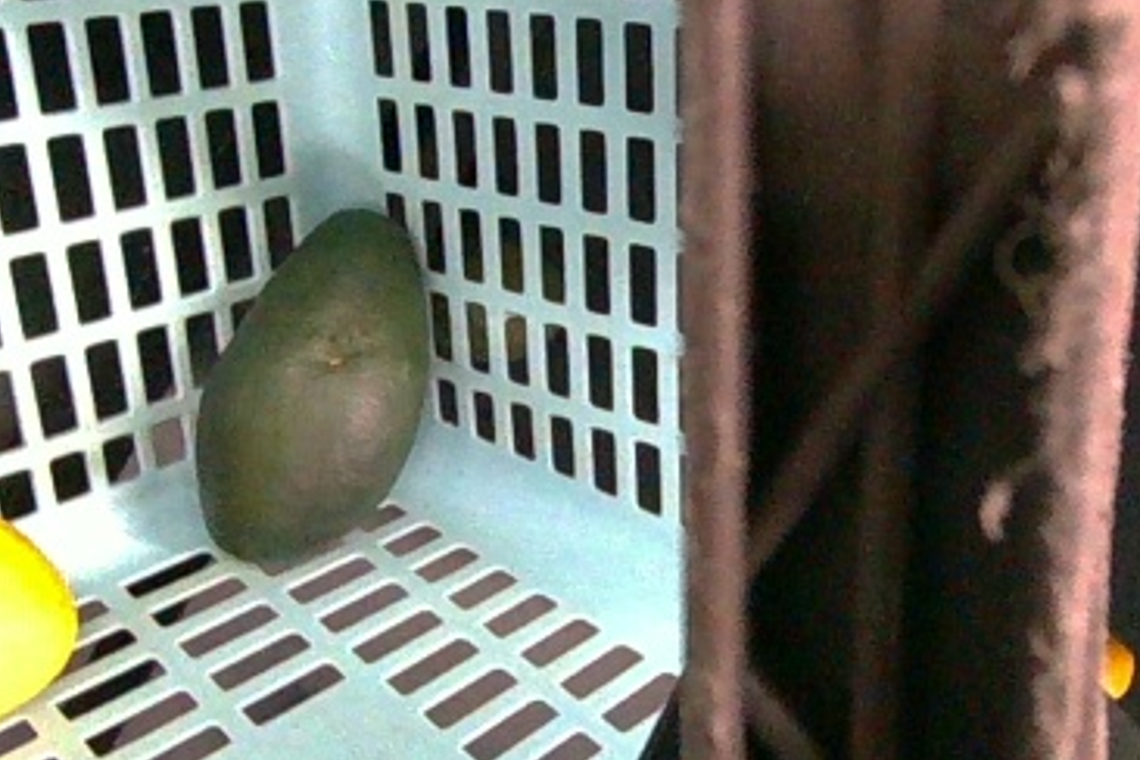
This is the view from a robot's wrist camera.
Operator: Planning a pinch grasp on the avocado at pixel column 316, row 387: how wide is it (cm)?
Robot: 5.6 cm.
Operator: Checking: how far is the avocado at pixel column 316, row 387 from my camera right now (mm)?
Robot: 328 mm.
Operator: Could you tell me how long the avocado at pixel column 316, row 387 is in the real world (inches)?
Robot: 3.7 in.
